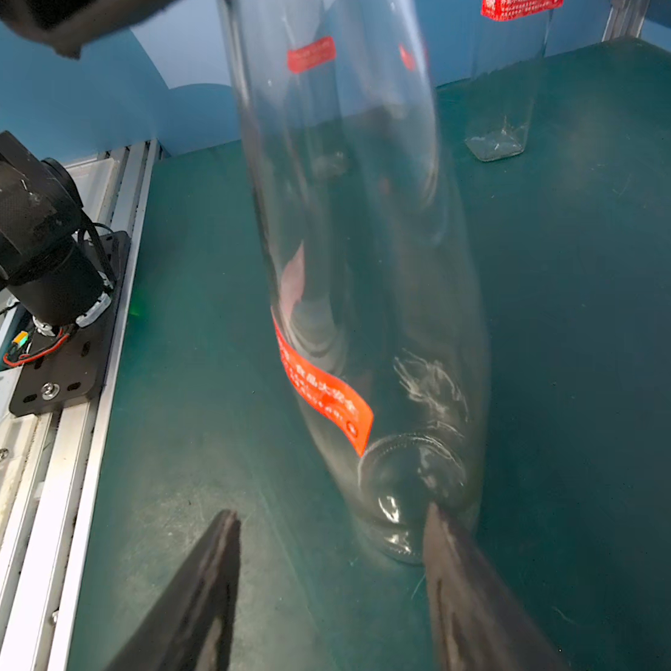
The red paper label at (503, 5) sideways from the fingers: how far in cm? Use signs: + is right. +15.3
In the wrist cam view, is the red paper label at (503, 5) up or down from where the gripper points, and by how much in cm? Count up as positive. +14.7
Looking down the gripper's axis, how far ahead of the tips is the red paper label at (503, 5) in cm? 36.7
